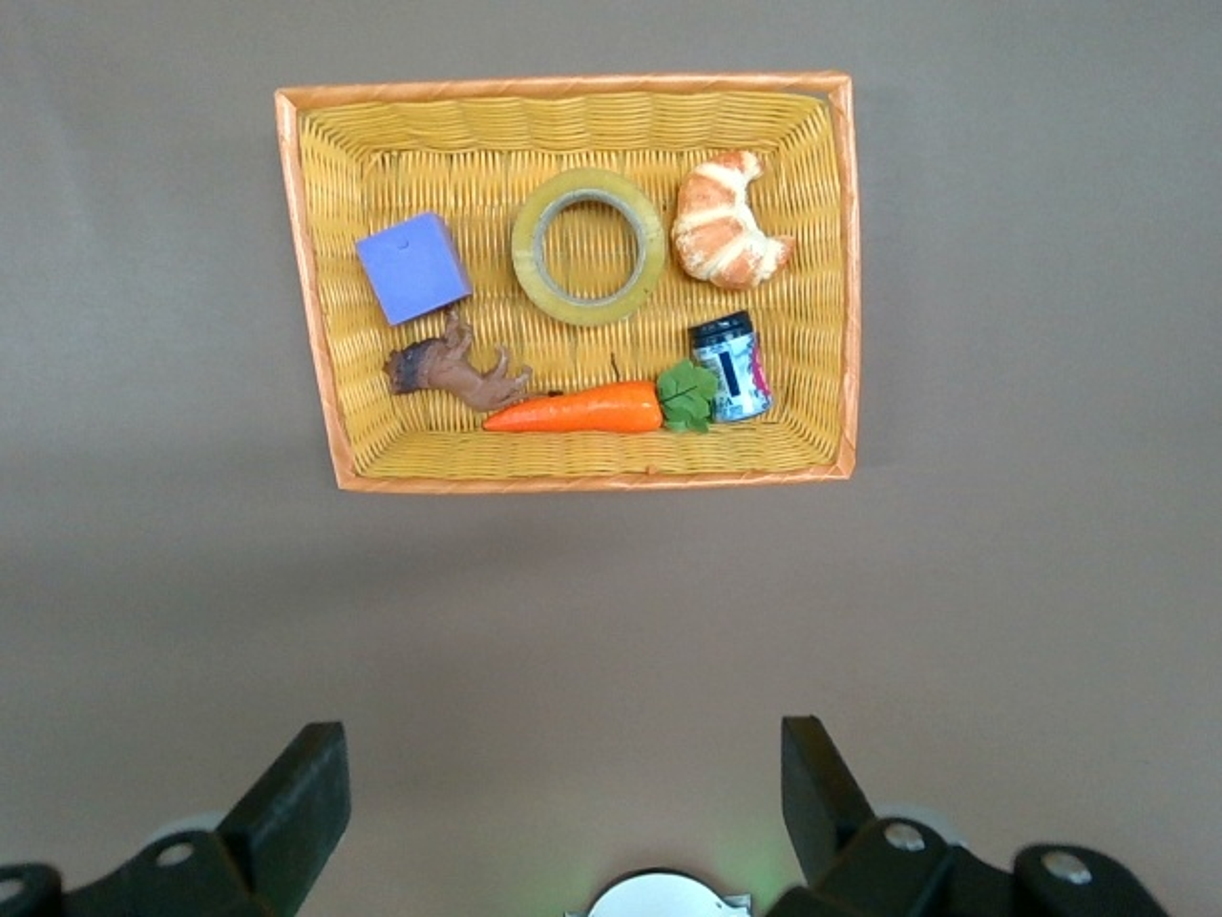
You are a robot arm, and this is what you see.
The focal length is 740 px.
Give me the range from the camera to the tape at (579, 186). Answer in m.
Roughly 0.531 m.
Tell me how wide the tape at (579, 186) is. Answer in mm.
Roughly 110 mm.
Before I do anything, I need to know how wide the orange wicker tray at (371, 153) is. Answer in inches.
Roughly 15.5 in.
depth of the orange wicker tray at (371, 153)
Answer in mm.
Roughly 552 mm.
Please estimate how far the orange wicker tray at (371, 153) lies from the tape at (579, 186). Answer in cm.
Roughly 16.2 cm.
